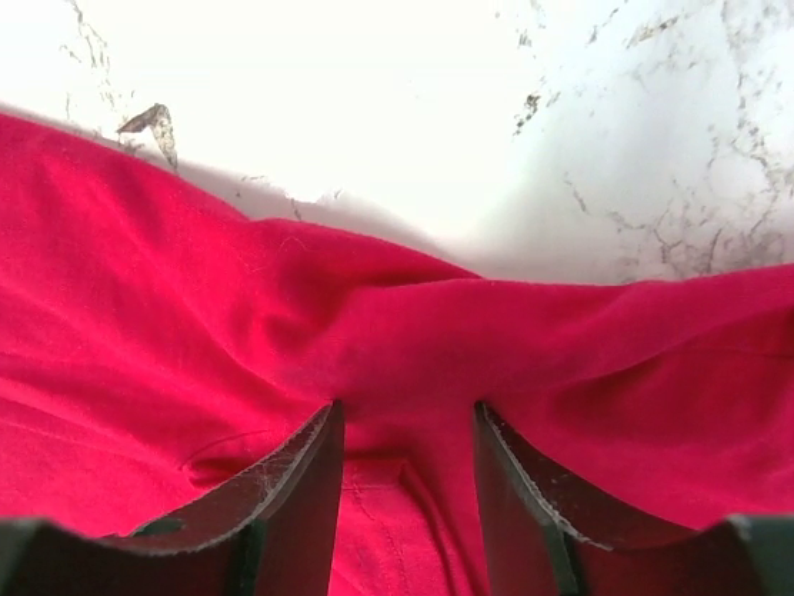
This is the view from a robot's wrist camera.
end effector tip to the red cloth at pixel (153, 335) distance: 0.08 metres
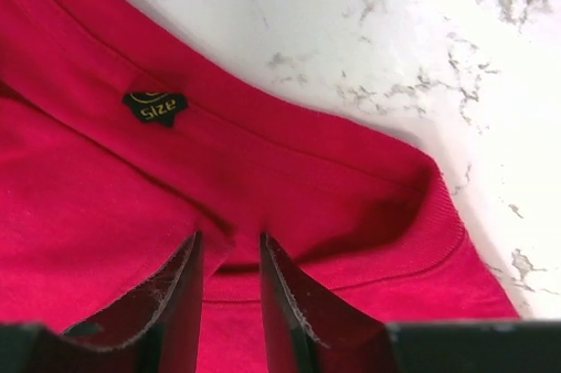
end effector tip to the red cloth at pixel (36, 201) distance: 0.07 metres
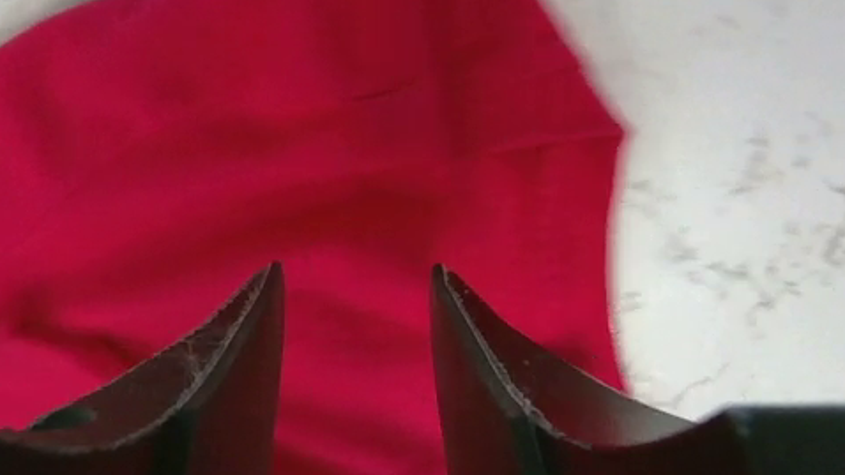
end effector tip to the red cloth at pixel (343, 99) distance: 0.05 metres
